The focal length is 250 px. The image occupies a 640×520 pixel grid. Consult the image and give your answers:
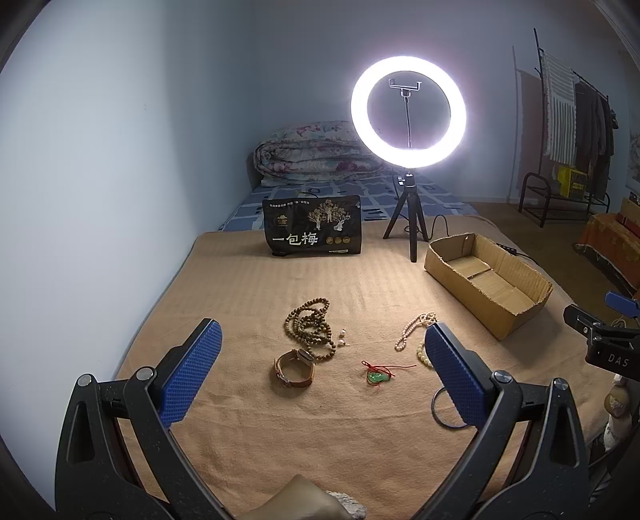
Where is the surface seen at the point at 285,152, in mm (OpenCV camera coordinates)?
(-186, -523, 1210)

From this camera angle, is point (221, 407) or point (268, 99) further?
point (268, 99)

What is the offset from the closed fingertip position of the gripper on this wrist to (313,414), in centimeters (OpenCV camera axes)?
(-0.9, 17.4, 13.7)

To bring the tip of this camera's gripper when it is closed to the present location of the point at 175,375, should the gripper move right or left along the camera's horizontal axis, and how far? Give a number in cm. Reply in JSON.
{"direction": "left", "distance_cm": 5.0}

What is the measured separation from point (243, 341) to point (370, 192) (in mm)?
900

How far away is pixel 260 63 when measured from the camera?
1335 millimetres

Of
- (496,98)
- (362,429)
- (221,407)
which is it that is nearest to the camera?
(362,429)

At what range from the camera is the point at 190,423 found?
0.793ft

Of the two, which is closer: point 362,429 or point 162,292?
point 362,429

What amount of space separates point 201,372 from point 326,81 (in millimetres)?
1828

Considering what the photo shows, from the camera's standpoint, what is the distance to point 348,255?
0.601 metres

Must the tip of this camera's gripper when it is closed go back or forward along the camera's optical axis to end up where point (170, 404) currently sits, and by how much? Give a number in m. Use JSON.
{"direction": "back", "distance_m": 0.071}

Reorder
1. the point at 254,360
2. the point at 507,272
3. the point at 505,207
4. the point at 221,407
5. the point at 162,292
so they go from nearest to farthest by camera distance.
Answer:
the point at 221,407 → the point at 254,360 → the point at 507,272 → the point at 162,292 → the point at 505,207

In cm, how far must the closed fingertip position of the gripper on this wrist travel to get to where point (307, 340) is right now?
27.2

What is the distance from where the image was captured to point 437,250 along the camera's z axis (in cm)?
50.9

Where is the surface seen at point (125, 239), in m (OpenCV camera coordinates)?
(-0.405, -0.027, 0.392)

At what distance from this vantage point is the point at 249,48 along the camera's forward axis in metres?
1.139

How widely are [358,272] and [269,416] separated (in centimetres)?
35.7

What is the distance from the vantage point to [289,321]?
420 mm

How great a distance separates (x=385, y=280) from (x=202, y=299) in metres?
0.392

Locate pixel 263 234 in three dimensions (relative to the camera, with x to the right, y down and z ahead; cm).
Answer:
(-17.4, -5.5, 73.1)

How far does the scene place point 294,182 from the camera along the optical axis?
1.286 meters

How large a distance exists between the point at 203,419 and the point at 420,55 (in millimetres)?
2209

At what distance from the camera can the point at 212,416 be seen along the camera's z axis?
0.258m

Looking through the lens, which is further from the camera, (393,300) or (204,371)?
(393,300)

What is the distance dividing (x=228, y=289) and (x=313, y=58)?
1665 mm

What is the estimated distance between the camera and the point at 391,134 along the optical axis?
19.44 inches
